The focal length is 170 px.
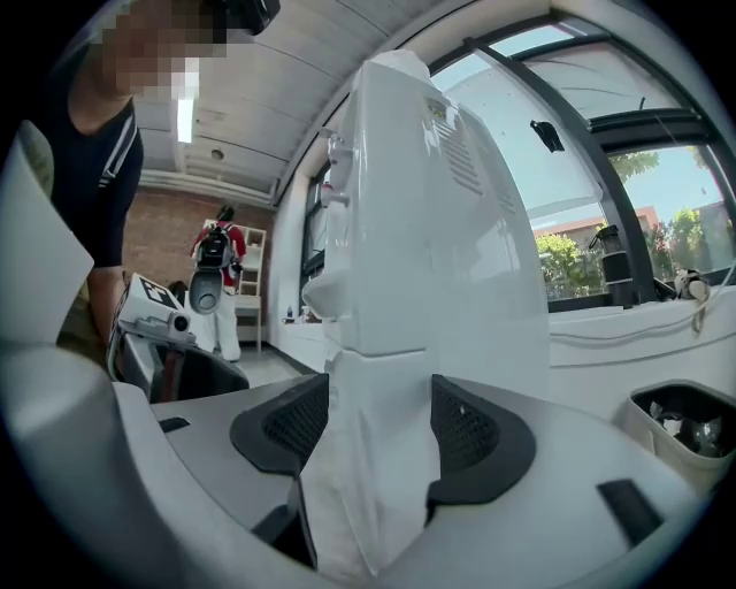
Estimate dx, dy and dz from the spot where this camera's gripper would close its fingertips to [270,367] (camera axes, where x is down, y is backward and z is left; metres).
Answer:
(0.626, -1.263, 0.942)

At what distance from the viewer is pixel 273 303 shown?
7.114 feet

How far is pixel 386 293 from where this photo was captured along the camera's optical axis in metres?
0.100

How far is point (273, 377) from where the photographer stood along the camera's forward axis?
1.108 metres

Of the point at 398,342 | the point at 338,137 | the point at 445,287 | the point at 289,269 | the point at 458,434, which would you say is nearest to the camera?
the point at 458,434

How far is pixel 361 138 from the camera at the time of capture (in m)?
0.114

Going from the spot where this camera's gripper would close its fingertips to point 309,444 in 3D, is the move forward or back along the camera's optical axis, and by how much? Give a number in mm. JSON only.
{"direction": "back", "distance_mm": 41}

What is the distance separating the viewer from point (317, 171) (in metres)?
2.252

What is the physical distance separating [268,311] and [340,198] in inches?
106.02

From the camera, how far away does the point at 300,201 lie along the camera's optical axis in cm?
222.9

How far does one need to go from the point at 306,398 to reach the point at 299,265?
2342 millimetres

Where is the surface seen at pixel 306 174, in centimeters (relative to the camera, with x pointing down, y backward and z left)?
(-182.8, -226.6, 105.8)

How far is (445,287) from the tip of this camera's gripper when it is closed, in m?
0.082

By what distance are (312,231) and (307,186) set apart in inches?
34.71

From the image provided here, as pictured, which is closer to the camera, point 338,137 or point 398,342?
point 398,342

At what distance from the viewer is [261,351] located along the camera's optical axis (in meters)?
2.053

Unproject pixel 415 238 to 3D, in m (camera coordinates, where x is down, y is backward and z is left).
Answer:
(-0.037, -0.113, -0.027)

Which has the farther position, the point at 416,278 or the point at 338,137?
the point at 338,137

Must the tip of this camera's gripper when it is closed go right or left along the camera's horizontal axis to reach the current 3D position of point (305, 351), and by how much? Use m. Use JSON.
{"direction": "left", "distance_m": 0.504}

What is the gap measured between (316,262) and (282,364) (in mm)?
1116

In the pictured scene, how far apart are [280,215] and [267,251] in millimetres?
689

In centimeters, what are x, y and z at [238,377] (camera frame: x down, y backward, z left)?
(8.2, -13.2, 13.1)

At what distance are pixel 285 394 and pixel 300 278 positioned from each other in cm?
230.0

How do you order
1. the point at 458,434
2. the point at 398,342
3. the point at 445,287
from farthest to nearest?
the point at 445,287 → the point at 398,342 → the point at 458,434

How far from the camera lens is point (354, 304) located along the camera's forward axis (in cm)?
11.1

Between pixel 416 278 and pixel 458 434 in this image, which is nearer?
pixel 458 434

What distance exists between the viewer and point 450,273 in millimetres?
123
